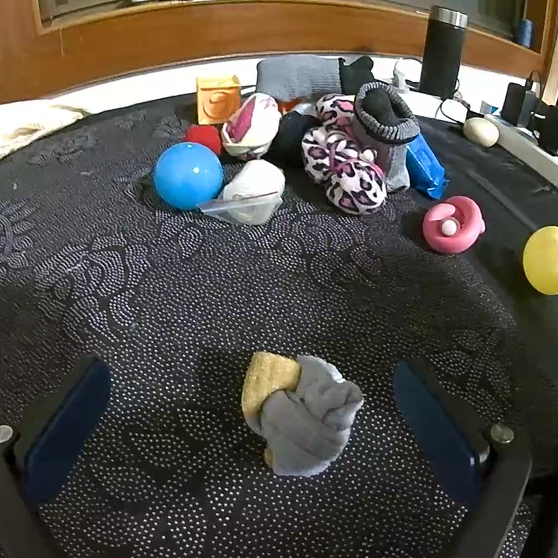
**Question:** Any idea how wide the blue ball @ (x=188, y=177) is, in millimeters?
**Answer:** 51 mm

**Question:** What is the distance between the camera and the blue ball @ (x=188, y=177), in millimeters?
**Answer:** 240 mm

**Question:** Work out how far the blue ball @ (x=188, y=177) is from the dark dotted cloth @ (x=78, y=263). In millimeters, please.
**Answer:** 102 mm

